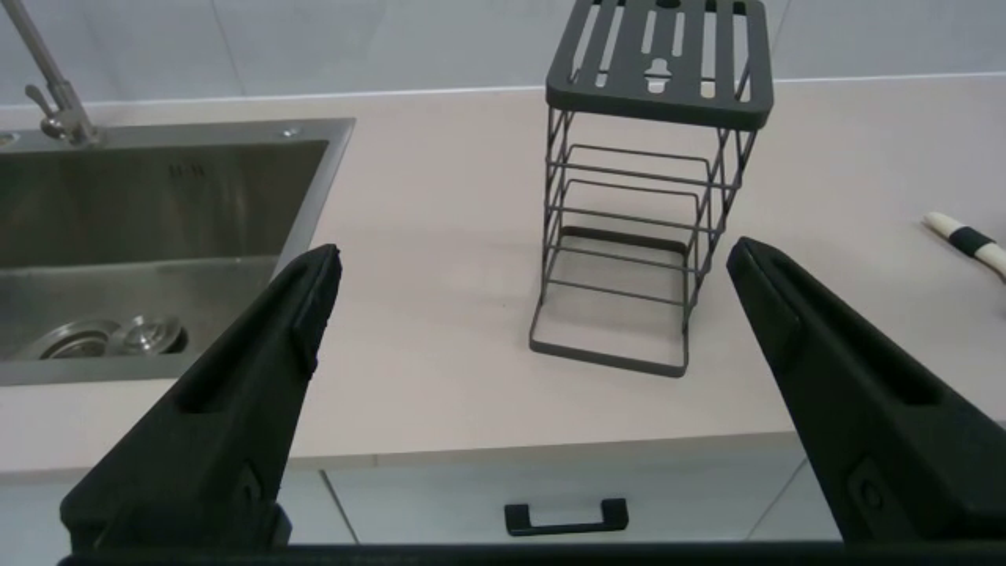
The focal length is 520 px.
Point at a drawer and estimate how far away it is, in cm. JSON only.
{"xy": [700, 494], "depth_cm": 41.3}
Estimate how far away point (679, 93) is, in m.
0.250
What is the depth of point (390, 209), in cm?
50.7
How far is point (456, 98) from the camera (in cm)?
71.6
